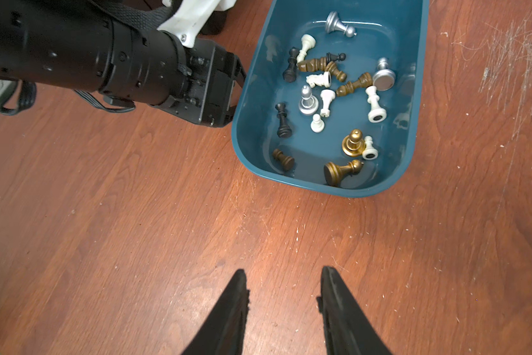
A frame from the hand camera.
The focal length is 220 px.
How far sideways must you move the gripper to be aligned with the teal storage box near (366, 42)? The left/right gap between the gripper fingers and the teal storage box near (366, 42) measures 9.9cm right.
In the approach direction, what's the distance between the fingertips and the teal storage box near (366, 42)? Only counting the approach direction, the teal storage box near (366, 42) is forward of the fingertip plane by 25.8cm.
